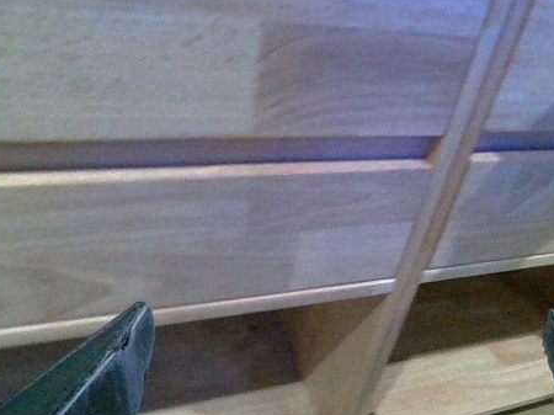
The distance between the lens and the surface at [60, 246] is 13.8in.
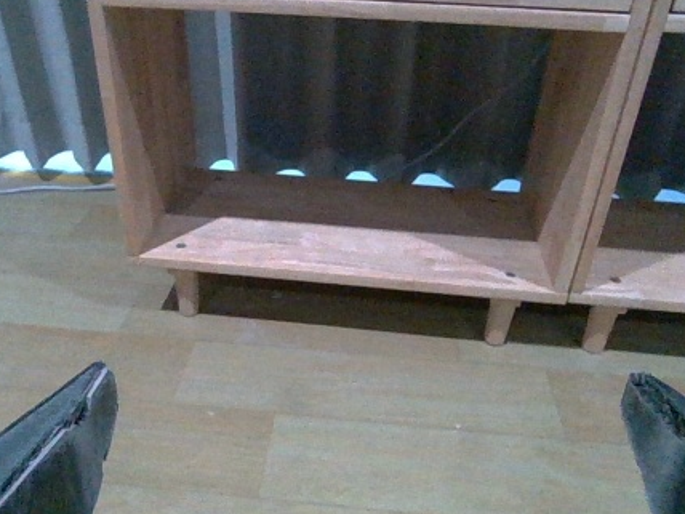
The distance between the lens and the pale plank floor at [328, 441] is 31.1in.
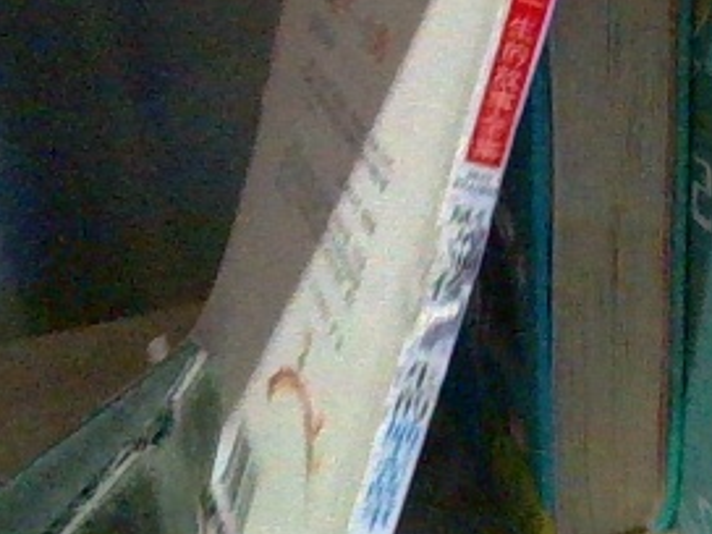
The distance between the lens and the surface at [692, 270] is 9.3in.
